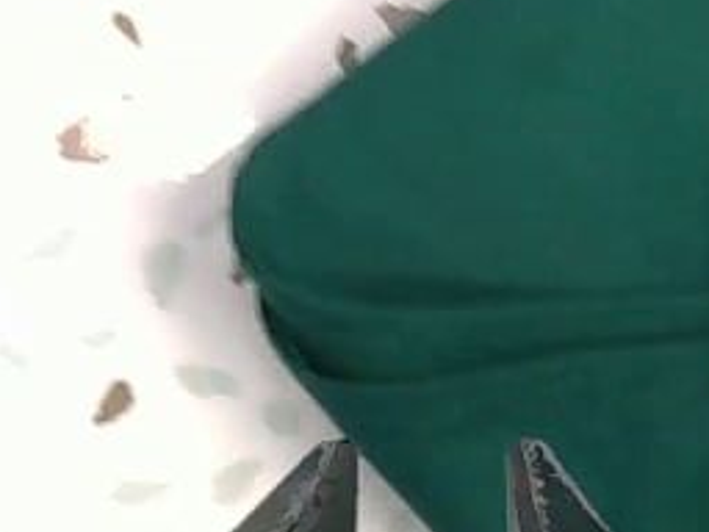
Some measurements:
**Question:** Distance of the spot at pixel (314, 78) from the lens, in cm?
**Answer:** 29.2 cm

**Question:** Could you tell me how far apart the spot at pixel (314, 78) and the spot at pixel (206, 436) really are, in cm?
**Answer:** 9.8 cm

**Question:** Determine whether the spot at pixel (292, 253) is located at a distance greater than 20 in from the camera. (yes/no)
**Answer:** no

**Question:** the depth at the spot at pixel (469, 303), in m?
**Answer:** 0.270 m

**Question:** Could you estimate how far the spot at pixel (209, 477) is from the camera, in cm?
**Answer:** 28.4 cm

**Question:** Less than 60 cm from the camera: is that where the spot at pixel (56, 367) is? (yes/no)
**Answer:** yes

